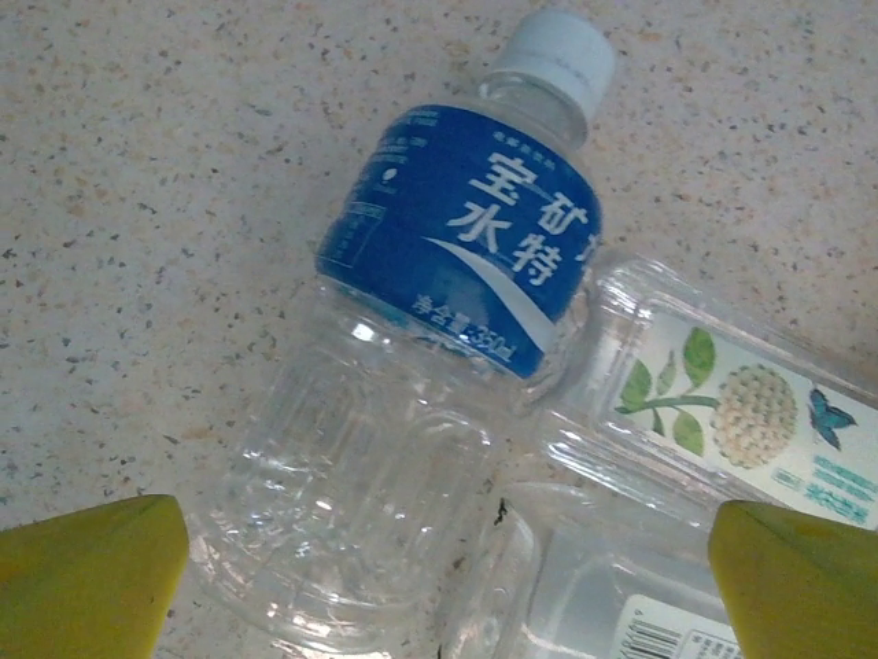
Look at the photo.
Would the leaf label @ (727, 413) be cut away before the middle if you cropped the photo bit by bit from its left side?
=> no
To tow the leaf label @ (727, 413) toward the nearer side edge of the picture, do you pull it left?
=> no
